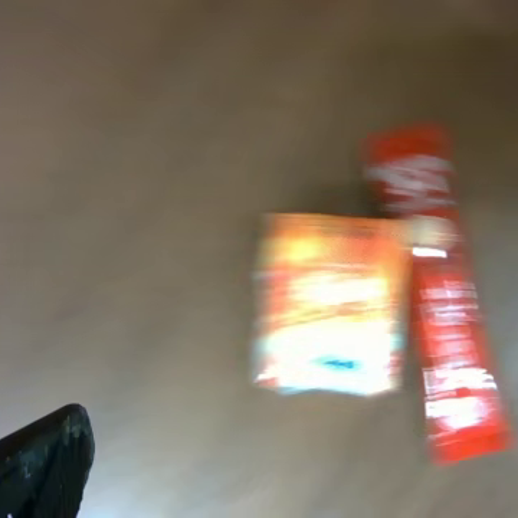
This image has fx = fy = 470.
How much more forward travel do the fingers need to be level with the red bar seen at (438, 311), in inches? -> 4.5 in
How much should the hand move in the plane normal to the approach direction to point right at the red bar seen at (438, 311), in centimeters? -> 5.5 cm to the right, 4.1 cm down
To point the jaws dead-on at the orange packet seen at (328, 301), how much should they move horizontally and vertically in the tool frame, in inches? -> 0.2 in to the right, 0.9 in down
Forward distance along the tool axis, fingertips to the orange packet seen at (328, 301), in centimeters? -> 9.4 cm
